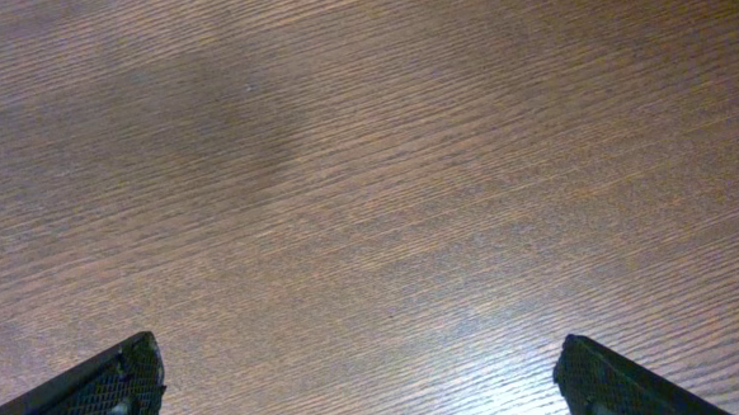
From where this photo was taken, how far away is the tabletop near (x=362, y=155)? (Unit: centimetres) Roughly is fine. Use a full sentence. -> The distance between the lens and the tabletop near (x=362, y=155) is 22 centimetres.
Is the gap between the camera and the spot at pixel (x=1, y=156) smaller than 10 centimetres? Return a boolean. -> False
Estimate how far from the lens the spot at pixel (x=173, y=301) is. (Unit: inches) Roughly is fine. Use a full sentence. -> The distance from the camera to the spot at pixel (x=173, y=301) is 8 inches.
